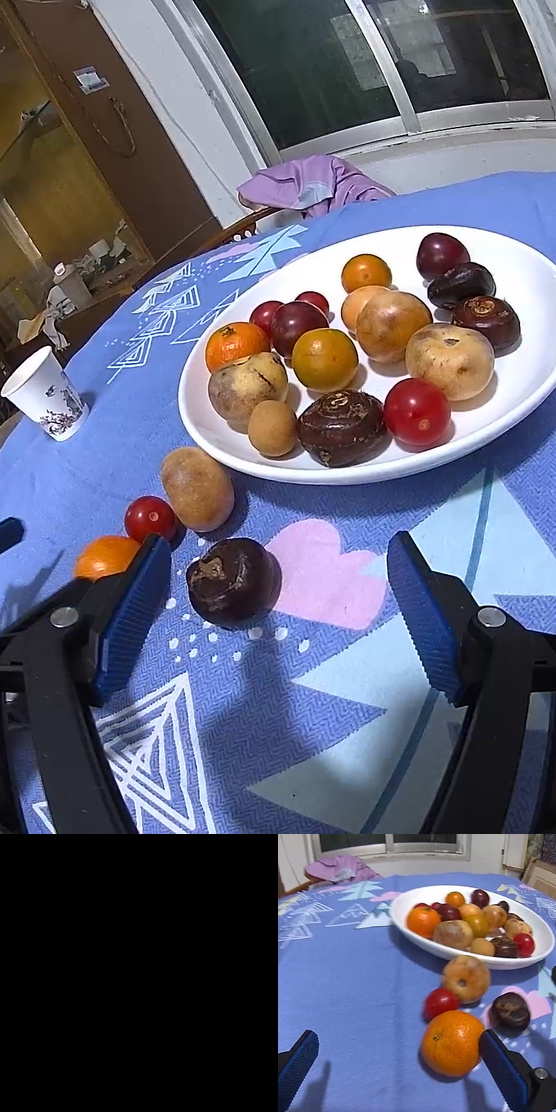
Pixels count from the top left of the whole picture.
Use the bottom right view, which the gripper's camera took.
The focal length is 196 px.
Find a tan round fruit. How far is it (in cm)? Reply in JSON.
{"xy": [465, 978], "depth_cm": 16.4}
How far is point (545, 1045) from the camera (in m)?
0.14
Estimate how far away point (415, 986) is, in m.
0.20
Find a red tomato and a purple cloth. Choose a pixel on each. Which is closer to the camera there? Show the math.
Red tomato: pixel (440, 1003), depth ≈ 15.5 cm
Purple cloth: pixel (340, 867), depth ≈ 92.1 cm
Compare the depths: 15.5 < 92.1
Closer: red tomato
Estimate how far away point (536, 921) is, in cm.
26.4
